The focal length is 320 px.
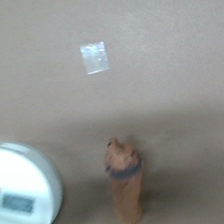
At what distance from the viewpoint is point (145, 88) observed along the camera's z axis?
0.340 metres

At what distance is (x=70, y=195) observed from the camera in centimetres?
36.3

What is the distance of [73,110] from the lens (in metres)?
0.351

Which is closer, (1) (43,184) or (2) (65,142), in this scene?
(1) (43,184)

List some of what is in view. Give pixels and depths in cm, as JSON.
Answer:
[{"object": "small pale tag", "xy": [95, 58], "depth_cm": 34.2}, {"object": "white round stand", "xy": [4, 198], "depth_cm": 34.0}]

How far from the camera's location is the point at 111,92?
34.5 cm

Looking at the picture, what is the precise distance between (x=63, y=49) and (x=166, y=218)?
21.7 centimetres

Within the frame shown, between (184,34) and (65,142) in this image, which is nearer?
(184,34)

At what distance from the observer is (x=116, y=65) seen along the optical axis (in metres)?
0.341

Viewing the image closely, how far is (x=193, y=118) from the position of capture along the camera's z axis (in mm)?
339

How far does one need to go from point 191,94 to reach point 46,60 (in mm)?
157

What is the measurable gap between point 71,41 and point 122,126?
4.10 inches

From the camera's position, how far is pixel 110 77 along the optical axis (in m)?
0.343

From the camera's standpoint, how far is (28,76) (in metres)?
0.352

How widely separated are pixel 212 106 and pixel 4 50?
0.746ft

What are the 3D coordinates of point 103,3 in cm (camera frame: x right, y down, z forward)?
(-0.8, -11.1, 33.5)

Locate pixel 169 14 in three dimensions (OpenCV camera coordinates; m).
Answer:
(0.059, -0.100, 0.329)
